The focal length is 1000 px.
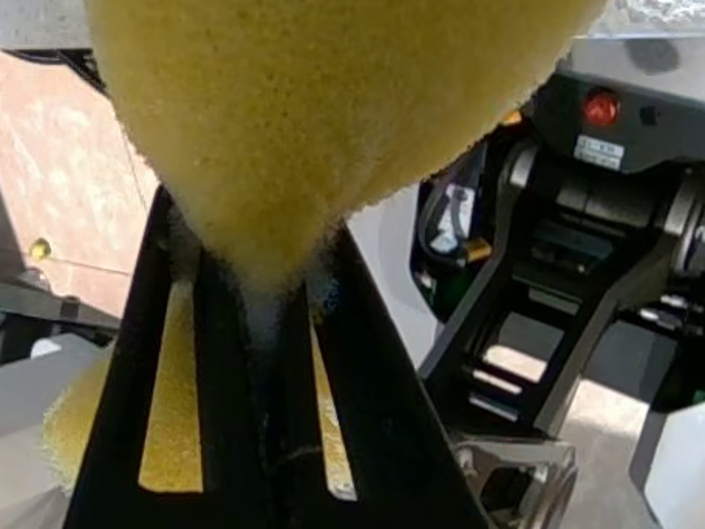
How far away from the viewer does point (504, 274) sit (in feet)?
3.343

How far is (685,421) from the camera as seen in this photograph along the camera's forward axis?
1.053m

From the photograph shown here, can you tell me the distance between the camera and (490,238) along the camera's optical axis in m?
1.094

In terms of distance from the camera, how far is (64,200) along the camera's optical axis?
1.800 metres

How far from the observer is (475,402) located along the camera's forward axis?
95.5 cm

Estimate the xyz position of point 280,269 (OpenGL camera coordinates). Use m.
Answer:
(-0.007, 0.000, -0.099)

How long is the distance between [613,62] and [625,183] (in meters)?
0.130

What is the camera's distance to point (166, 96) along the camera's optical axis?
0.094 metres

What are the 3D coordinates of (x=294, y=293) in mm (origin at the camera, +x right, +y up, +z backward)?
(-6, -3, -101)

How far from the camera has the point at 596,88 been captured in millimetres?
932

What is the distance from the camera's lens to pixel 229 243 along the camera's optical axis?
100 mm

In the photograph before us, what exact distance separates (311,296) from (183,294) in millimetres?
14

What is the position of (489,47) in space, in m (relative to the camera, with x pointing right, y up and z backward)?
(0.012, 0.020, -0.097)

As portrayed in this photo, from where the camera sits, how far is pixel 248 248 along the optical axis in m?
0.099

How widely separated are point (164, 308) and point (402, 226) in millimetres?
1035

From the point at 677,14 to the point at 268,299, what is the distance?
0.176 meters
